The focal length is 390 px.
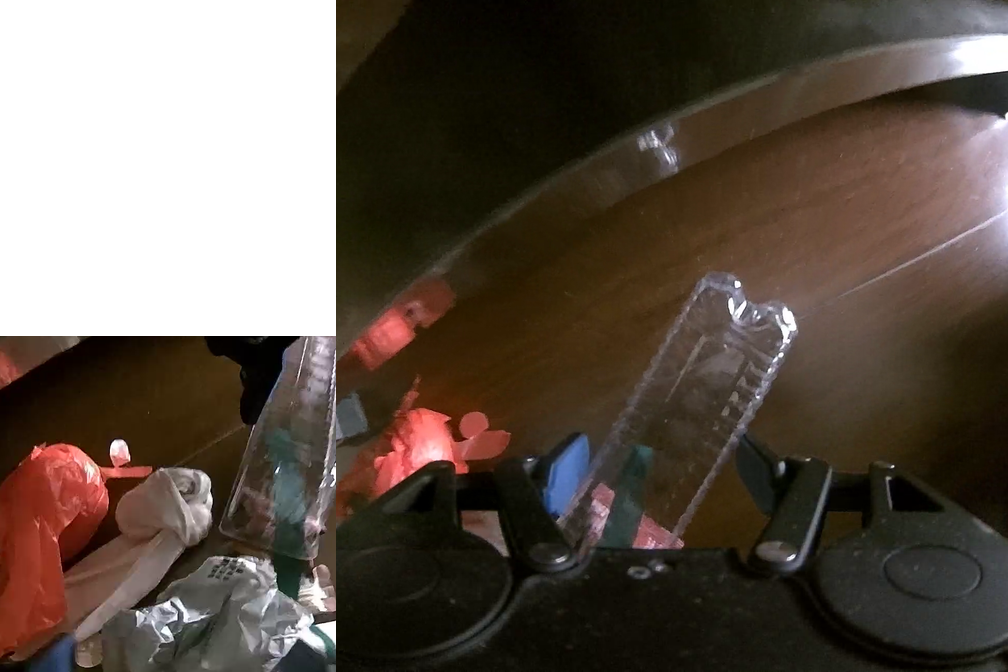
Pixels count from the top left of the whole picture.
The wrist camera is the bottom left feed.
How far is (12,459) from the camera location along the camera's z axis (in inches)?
9.80

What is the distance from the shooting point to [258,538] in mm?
202

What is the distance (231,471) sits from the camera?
24.2 cm

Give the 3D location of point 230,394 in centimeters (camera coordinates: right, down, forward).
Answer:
(4.2, -7.5, 26.0)

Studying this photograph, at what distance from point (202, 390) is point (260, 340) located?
0.10 metres

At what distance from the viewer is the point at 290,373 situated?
9.09 inches

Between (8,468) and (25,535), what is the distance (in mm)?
81

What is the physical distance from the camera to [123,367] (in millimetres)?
266

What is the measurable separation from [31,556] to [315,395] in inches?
7.38

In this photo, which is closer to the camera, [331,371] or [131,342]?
[331,371]

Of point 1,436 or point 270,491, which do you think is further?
point 1,436

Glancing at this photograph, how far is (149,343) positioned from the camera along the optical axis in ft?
0.89

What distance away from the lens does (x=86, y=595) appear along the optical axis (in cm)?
19.7

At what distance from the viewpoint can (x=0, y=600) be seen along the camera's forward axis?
180mm

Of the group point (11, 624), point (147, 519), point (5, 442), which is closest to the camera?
point (11, 624)

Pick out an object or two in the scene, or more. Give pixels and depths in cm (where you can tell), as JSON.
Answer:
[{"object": "red plastic bag", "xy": [35, 532], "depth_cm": 18.6}, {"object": "crumpled grey-white wrapper", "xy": [208, 637]}, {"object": "knotted white bag", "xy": [161, 511], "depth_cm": 20.6}]

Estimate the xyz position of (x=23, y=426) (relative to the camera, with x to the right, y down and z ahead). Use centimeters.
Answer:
(-9.9, -5.5, 25.4)

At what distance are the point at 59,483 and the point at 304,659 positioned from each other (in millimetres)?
139
